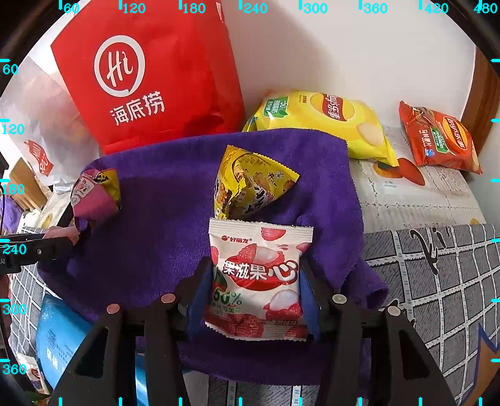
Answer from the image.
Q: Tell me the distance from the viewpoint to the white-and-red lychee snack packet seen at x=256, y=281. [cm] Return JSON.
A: {"estimate_cm": 10.2}
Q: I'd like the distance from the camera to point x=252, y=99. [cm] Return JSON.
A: {"estimate_cm": 26.4}
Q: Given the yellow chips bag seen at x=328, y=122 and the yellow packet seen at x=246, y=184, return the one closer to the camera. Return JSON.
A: {"estimate": "yellow packet"}
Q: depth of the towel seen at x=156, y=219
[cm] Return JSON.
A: {"estimate_cm": 17.6}
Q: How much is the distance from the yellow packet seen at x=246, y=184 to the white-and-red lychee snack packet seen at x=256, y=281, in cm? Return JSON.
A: {"estimate_cm": 5.5}
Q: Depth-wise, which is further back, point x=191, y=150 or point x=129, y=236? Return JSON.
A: {"estimate": "point x=191, y=150"}
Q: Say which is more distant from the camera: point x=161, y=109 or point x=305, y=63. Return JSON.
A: {"estimate": "point x=305, y=63"}
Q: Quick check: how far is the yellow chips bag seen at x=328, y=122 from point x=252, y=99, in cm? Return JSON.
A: {"estimate_cm": 13.5}
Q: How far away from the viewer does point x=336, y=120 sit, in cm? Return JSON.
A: {"estimate_cm": 19.2}
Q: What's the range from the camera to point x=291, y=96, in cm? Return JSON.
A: {"estimate_cm": 21.3}
